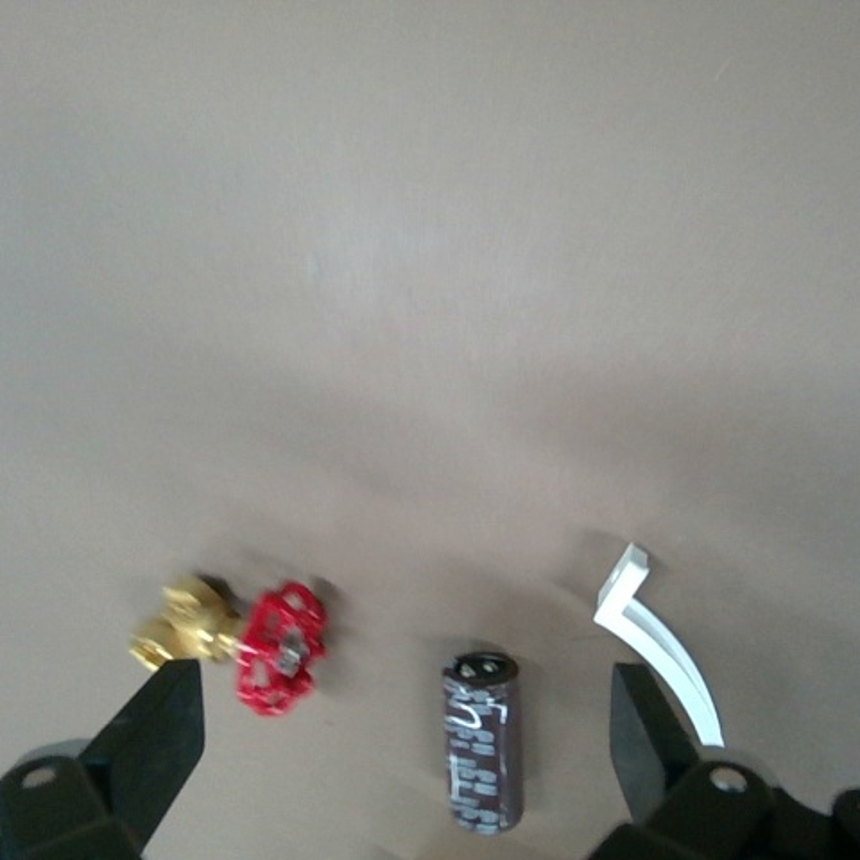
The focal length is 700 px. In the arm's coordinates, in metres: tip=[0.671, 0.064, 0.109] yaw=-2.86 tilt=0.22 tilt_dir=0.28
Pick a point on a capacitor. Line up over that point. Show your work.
Capacitor: at (481, 740)
Where the gripper would land: (489, 566)
Gap right in the image ≈ 0.000 m
Gap up in the image ≈ -0.059 m
Image right, in the arm's axes = (cos(yaw), sin(yaw)) = (cos(-2.86), sin(-2.86)) = (-0.961, -0.278)
Image up, in the arm's axes = (-sin(yaw), cos(yaw)) = (0.278, -0.961)
Move = gap right · image right + gap up · image up = 0.000 · (-0.961, -0.278) + (-0.059) · (0.278, -0.961) = (-0.016, 0.057) m
Goal = tip + move = (0.671, 0.064) + (-0.016, 0.057) = (0.655, 0.121) m
Length of the move = √((-0.016)² + 0.057²) = 0.059 m
Lined up to begin with (within 0.02 m)? 0.059 ≥ 0.02, so no
